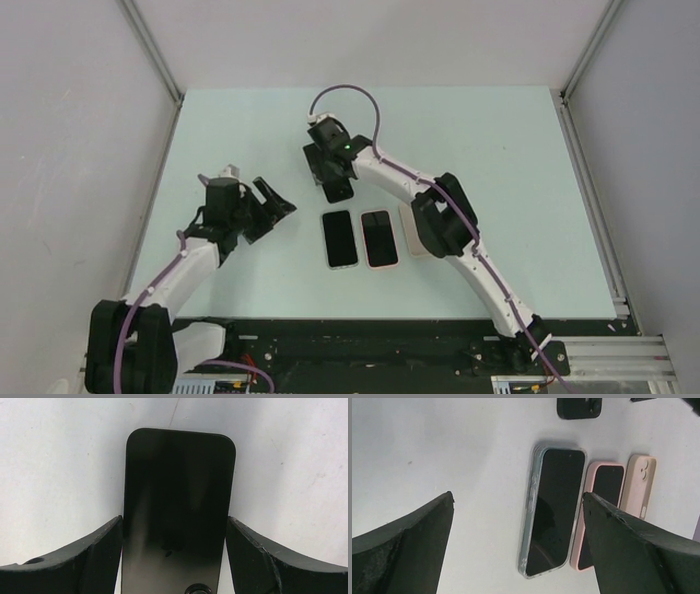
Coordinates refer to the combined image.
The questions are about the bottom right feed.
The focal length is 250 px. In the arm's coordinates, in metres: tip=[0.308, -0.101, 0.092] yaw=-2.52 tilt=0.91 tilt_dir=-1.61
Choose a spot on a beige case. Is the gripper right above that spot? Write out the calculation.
Beige case: at (638, 486)
Spot straight below the gripper: (457, 474)
Gap right in the image ≈ 0.319 m
Gap up in the image ≈ -0.071 m
Image right, in the arm's axes = (cos(yaw), sin(yaw)) = (cos(-2.52), sin(-2.52)) = (-0.813, -0.582)
Image up, in the arm's axes = (-sin(yaw), cos(yaw)) = (0.582, -0.813)
Move = gap right · image right + gap up · image up = 0.319 · (-0.813, -0.582) + (-0.071) · (0.582, -0.813) = (-0.301, -0.128) m
New position = tip + move = (0.308, -0.101) + (-0.301, -0.128) = (0.007, -0.229) m
Length of the move = √((-0.301)² + (-0.128)²) = 0.327 m
Lined up (within 0.02 m)? 0.327 ≥ 0.02, so no
